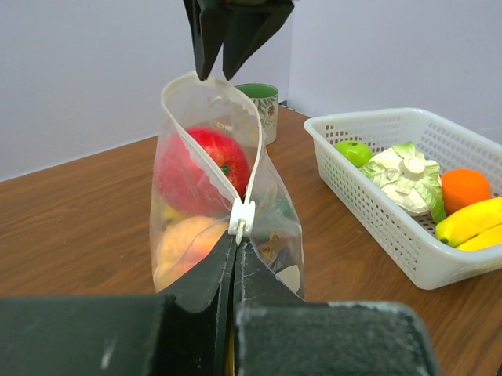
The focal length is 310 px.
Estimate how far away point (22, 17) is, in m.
0.474
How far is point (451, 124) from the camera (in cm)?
53.3
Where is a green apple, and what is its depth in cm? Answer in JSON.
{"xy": [354, 150], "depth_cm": 50.6}
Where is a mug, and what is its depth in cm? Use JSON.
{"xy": [263, 94], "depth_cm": 64.4}
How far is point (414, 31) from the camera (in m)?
0.602
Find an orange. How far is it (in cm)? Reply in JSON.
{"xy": [466, 187], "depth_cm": 43.8}
